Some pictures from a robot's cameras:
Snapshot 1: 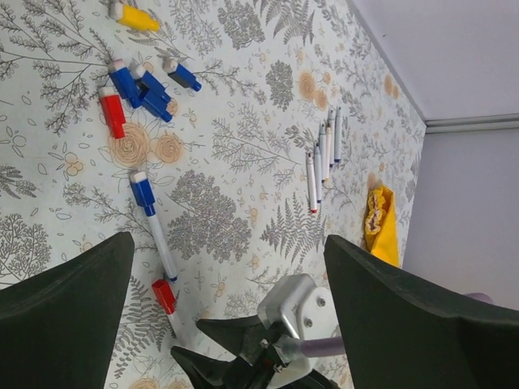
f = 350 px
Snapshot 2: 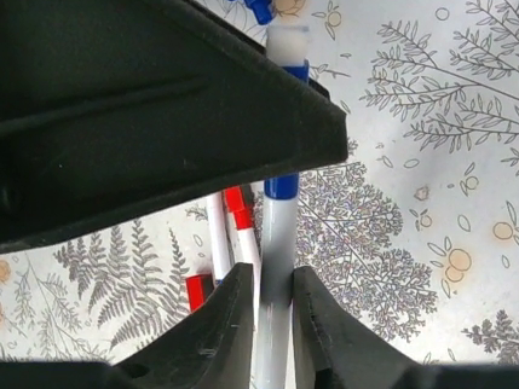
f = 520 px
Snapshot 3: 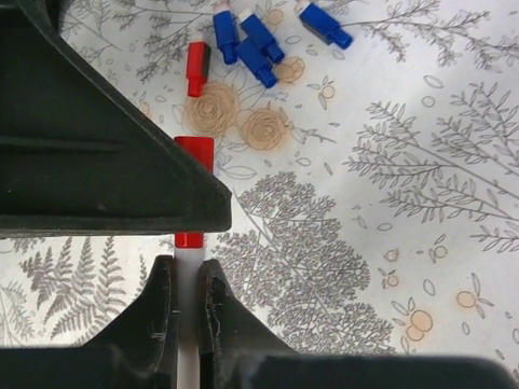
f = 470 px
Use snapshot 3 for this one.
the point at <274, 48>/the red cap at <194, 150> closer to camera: the red cap at <194, 150>
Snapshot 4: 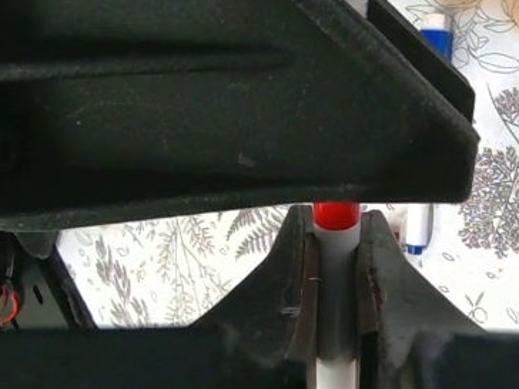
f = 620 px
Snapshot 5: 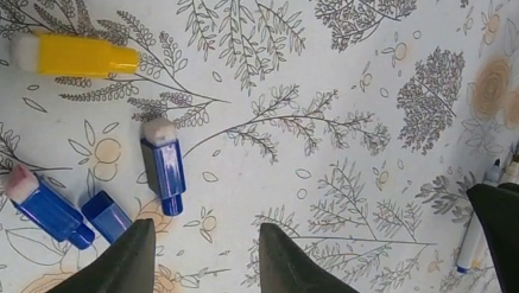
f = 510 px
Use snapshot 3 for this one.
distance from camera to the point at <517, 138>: 26 centimetres
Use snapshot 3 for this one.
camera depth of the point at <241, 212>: 29 centimetres
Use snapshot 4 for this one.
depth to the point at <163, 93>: 9 centimetres
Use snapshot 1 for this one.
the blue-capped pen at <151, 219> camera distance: 31 centimetres
